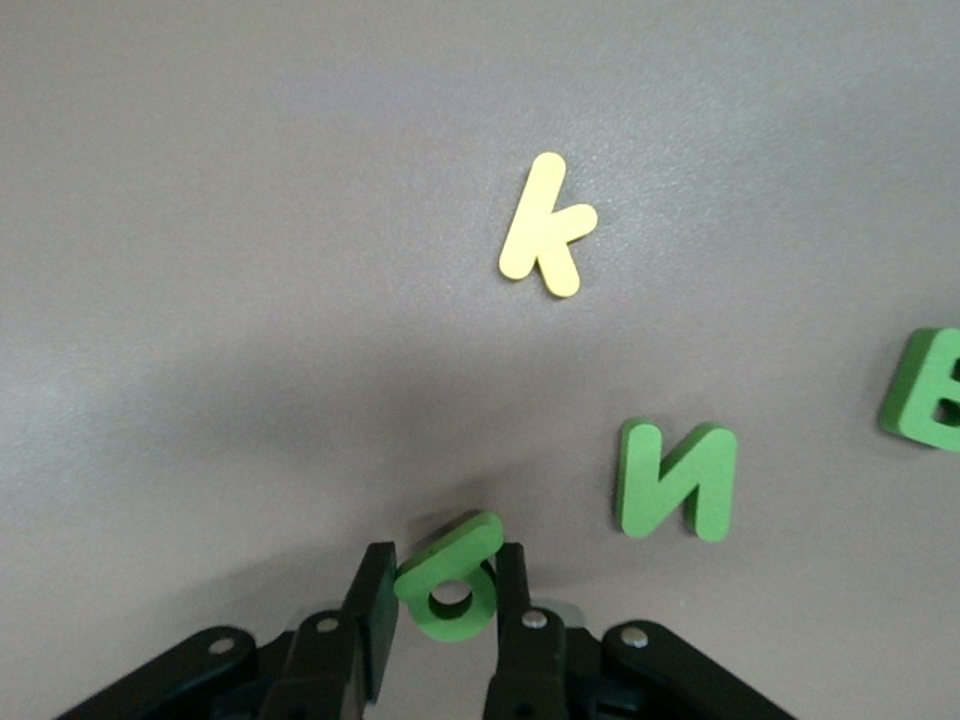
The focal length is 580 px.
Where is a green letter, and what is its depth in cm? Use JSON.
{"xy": [695, 473], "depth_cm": 15.5}
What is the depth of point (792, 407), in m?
0.161
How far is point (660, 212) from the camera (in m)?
0.156
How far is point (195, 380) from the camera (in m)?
0.162
